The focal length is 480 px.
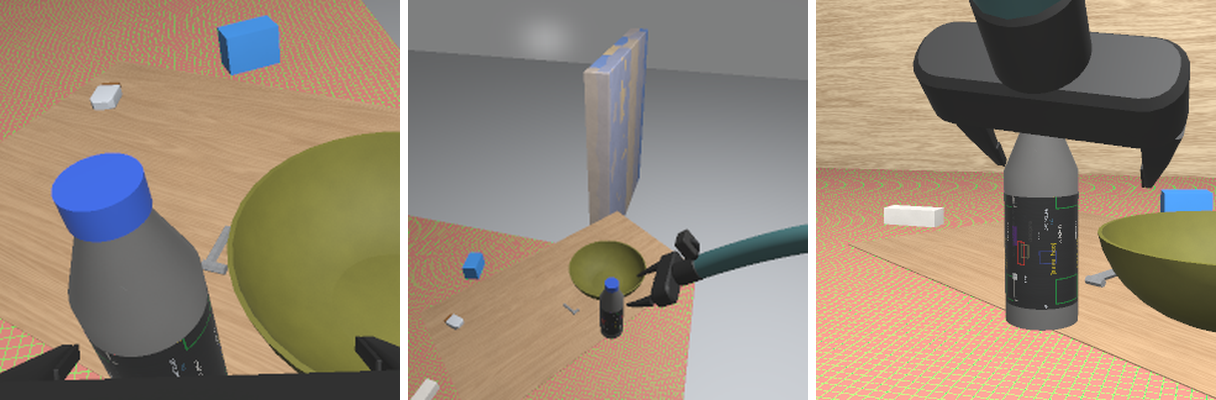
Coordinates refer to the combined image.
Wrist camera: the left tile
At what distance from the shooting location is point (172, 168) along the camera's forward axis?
1.395 feet

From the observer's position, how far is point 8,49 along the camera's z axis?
0.701 metres

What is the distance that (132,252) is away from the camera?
16.0 cm

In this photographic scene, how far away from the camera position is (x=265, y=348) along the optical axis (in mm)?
274

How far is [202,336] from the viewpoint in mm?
191

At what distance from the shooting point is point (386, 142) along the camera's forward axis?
1.032 ft

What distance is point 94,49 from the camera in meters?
0.655

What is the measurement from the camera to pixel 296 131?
439 millimetres

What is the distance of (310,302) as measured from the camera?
28.6cm
